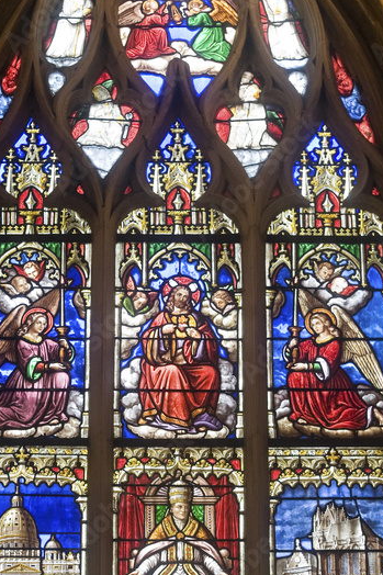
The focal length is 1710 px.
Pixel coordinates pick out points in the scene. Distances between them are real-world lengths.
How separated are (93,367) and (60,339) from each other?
0.91ft

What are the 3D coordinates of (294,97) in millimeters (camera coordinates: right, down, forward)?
(640, -1181, 10674)

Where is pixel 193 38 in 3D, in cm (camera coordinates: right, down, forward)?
(1, -157, 1089)

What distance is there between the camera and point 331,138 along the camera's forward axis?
10650mm

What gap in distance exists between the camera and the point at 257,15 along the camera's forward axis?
35.7 ft

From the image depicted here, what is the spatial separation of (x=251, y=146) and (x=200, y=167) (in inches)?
13.7

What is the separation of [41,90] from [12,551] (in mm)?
2904

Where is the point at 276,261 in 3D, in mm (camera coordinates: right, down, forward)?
(509, -155, 10317)

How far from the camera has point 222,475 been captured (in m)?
9.79

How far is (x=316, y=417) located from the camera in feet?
32.6

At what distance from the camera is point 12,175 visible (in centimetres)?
1052

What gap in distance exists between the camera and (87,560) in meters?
9.56

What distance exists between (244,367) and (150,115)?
1727 millimetres

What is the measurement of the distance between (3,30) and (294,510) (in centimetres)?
352

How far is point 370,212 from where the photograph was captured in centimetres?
1045

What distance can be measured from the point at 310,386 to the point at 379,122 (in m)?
1.76

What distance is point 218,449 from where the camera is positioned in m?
9.85

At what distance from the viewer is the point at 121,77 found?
423 inches
